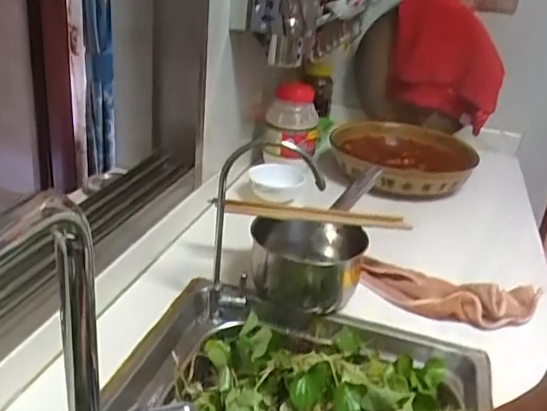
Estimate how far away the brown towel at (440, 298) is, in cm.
79.4
